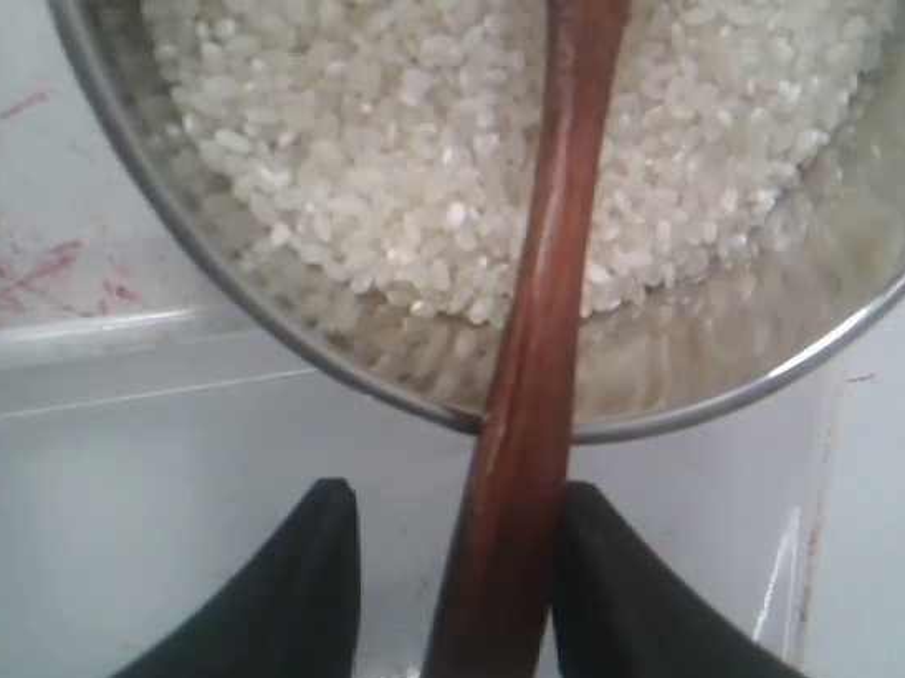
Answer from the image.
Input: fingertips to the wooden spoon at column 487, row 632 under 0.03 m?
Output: yes
